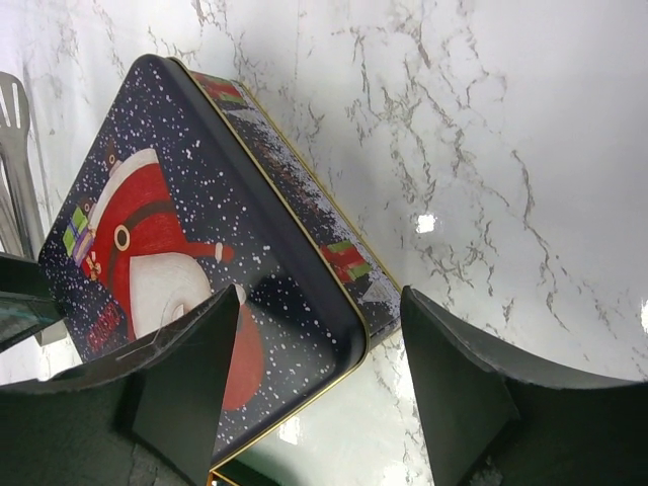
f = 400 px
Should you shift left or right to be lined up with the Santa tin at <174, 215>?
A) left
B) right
A)
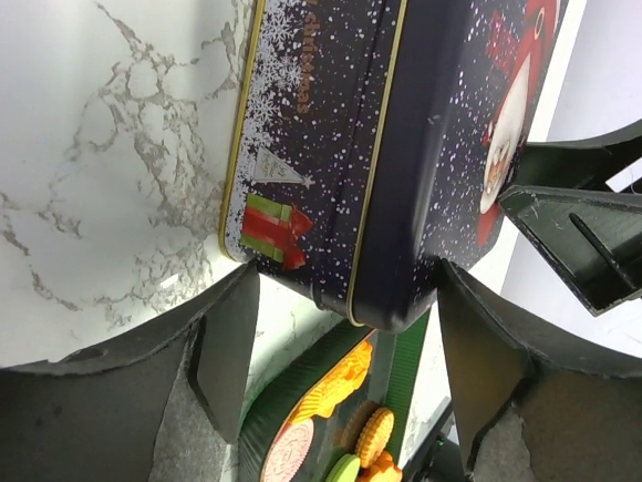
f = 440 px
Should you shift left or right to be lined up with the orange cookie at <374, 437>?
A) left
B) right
B)
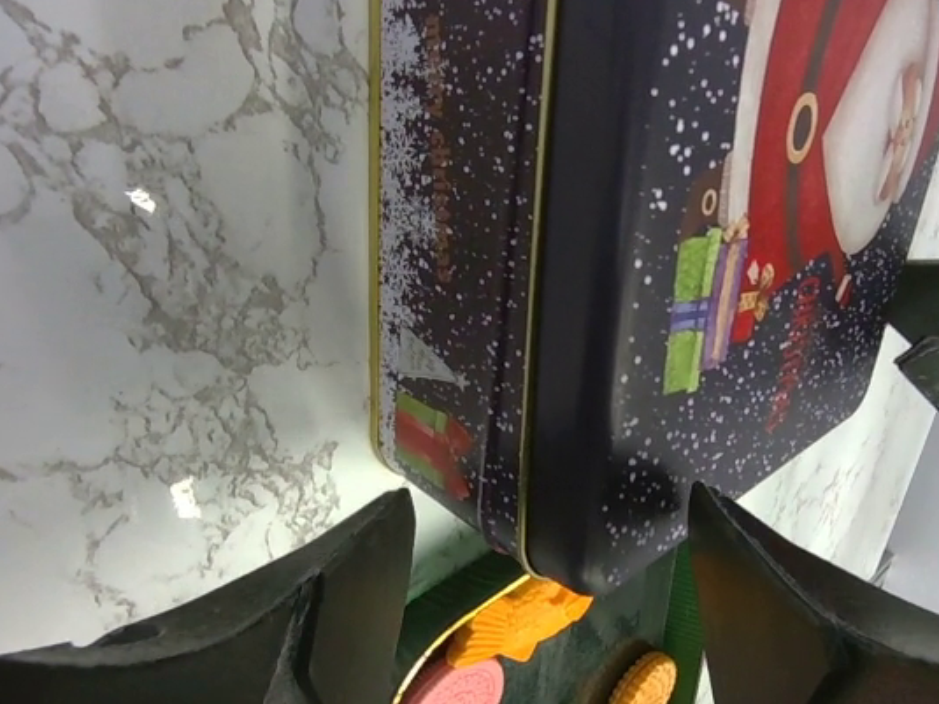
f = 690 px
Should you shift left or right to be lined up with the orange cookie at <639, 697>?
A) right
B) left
A)
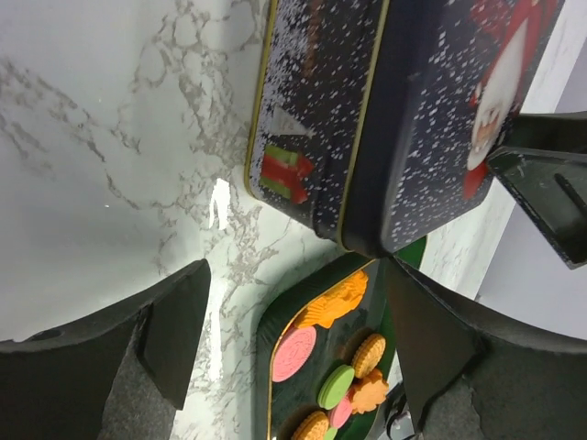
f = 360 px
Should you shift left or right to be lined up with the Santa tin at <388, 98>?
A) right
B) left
A)
